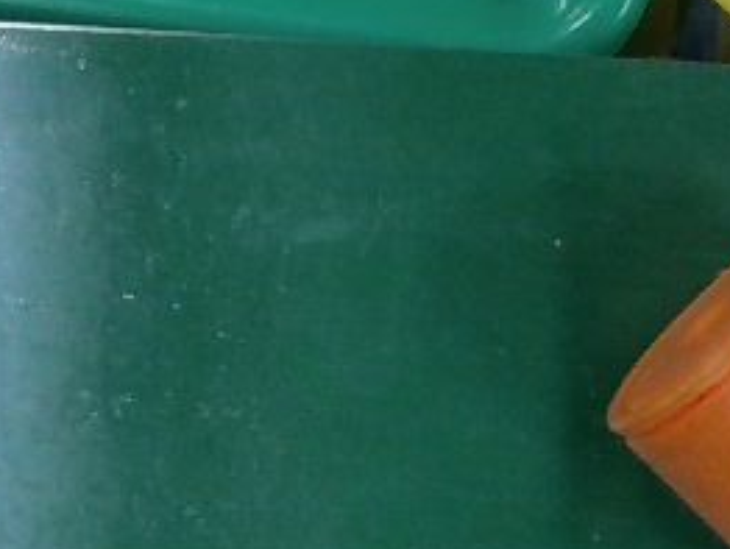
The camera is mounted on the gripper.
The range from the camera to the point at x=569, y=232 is 0.219 m.
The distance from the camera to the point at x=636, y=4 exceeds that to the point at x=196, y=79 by 0.037 m.
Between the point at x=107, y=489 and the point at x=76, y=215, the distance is 0.047 m.
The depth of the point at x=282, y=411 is 0.225 m.
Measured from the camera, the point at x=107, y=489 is 0.228 m away.
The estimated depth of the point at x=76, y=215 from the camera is 0.225 m.
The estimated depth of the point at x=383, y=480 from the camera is 0.225 m.
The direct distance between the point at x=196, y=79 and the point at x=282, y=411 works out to 0.057 m.
